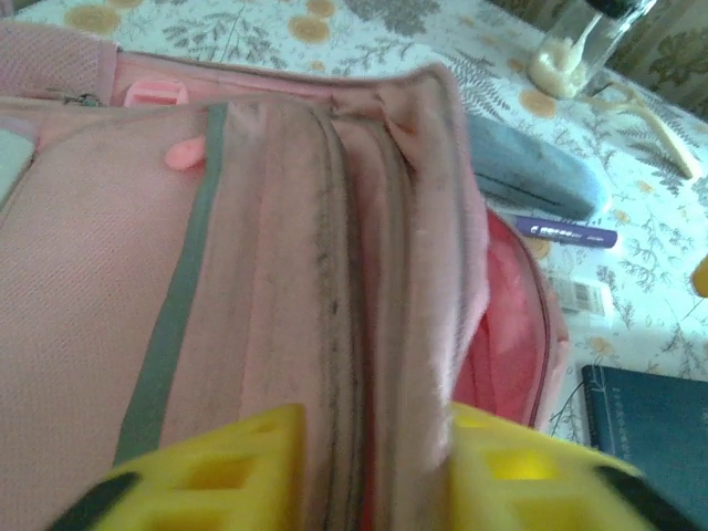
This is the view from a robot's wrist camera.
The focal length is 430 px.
How far does the spot at (626,187) lie from the point of view of this shot? Tell me briefly.
Answer: Relative to the camera, the spot at (626,187) sits at a depth of 0.405 meters.
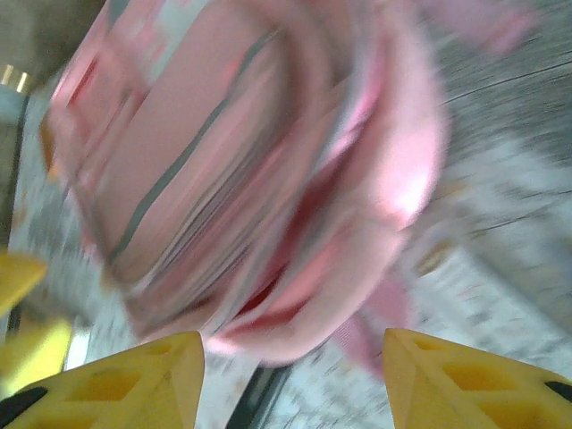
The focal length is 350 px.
How far does the spot at (267,228) lie from the point of view of this shot? Tell me briefly.
Answer: Relative to the camera, the spot at (267,228) sits at a depth of 0.185 meters.
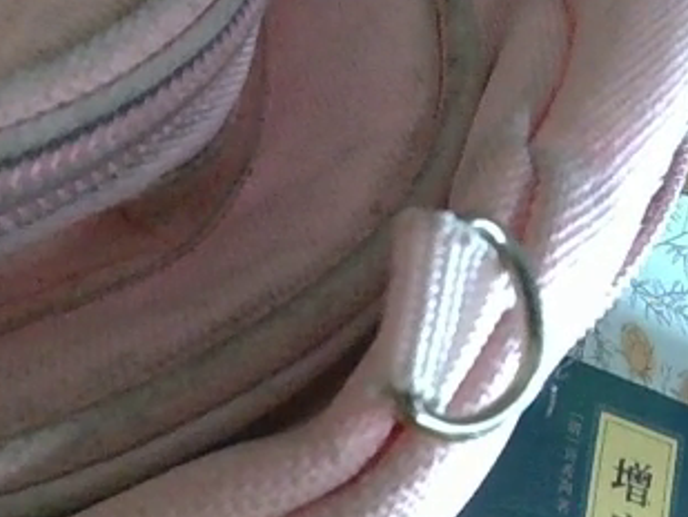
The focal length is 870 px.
How far does the spot at (584,217) lie from the point of view of this shot? Tell me briefly.
Answer: Relative to the camera, the spot at (584,217) sits at a depth of 0.085 meters.
